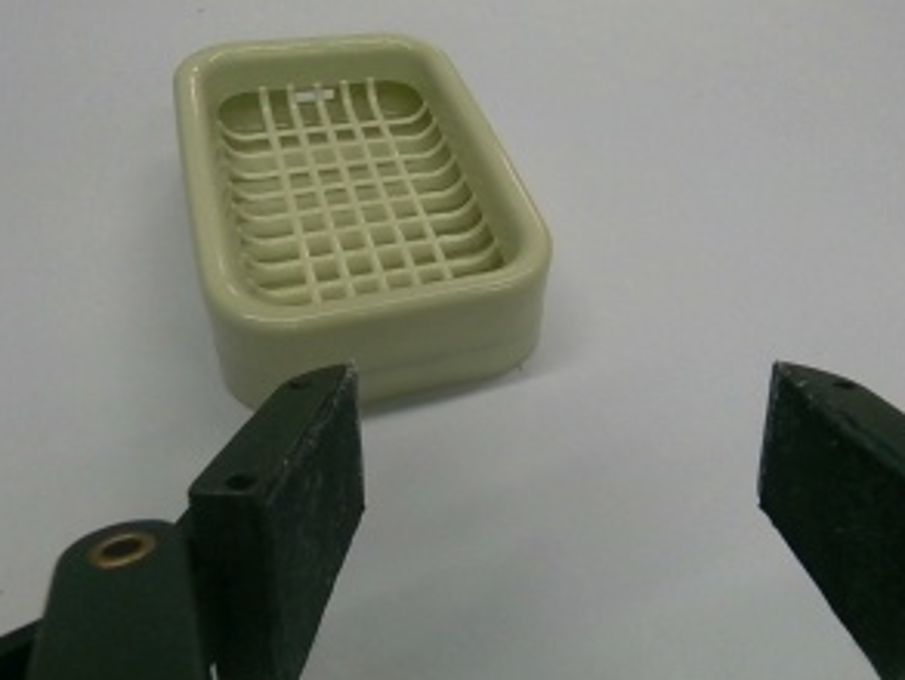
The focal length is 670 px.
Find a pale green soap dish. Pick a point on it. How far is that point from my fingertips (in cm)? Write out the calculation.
Where the fingertips would meet: pixel (551, 415), depth ≈ 11.4 cm
Pale green soap dish: pixel (372, 236), depth ≈ 18.9 cm
Forward = object depth - fingertip depth = 18.9 - 11.4 = 7.5 cm
Right of the fingertips ≈ -4.4 cm
Down from the fingertips ≈ -4.6 cm
Total distance = √(forward² + right² + down²) = √(7.5² + (-4.4)² + (-4.6)²) = 9.8 cm
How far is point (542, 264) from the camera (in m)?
0.164
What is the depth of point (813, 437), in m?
0.089
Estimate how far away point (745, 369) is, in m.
0.192
